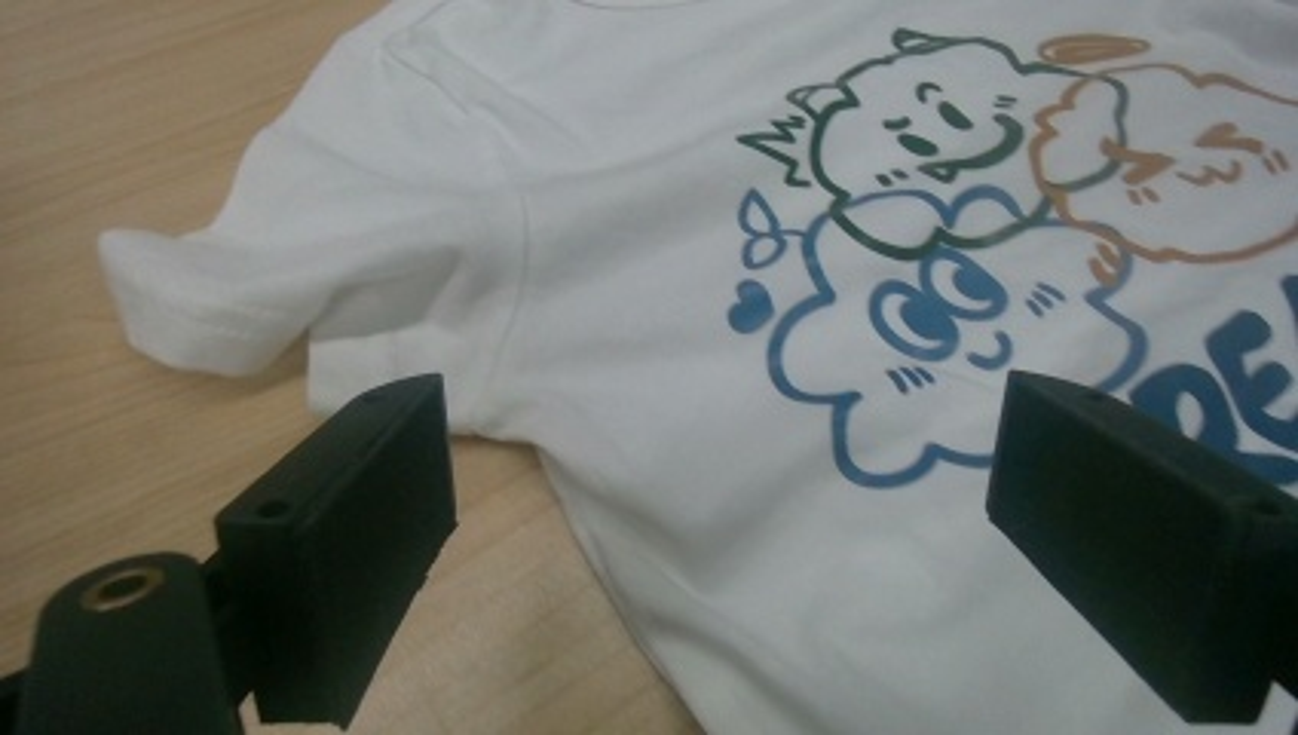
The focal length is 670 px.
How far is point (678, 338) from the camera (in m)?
0.18
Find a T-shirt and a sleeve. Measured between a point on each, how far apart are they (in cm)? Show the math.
T-shirt: at (724, 222), depth ~ 20.1 cm
Sleeve: at (359, 246), depth ~ 19.0 cm
Gap across the image ~ 10.6 cm
Depth gap = 20.1 - 19.0 = 1.1 cm
Total distance = sqrt(gap across the image**2 + depth gap**2) = sqrt(10.6**2 + 1.1**2) = 10.7 cm
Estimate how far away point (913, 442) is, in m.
0.17
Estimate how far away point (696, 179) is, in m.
0.21
